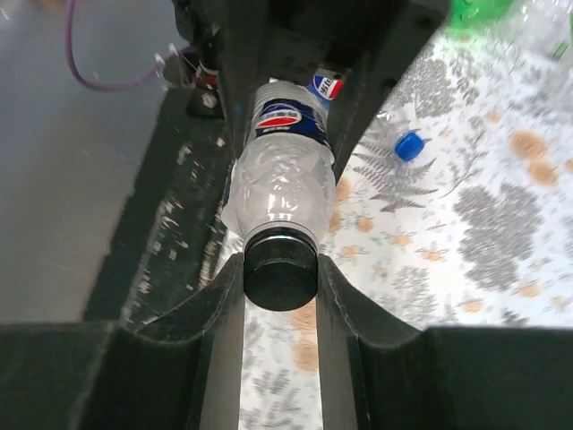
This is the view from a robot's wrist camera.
Query: Which way across the photo must the blue cap seen at (408,147) be dragged so that it reaches the blue label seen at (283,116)? Answer right or left. Format: JSON
Result: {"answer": "left"}
Query: Moving the black cap seen at (281,257) horizontally to reach the blue cap seen at (408,147): right or left? Format: JSON
Result: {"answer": "right"}
Query: If someone slid the blue cap seen at (408,147) over to the black cap seen at (281,257), would it travel up or down in the frame? Format: JSON
Result: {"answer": "down"}
Query: Is the black cap seen at (281,257) narrow enough to fit in a gripper that opens to 0.07 meters? Format: JSON
Result: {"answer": true}
Query: Compared with the blue label, is the black cap seen at (281,257) down or up in the picture? Format: JSON
Result: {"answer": "down"}
Query: Toward the black cap seen at (281,257): does the blue cap seen at (408,147) go closer to the camera or farther from the camera? Format: JSON
Result: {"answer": "closer"}
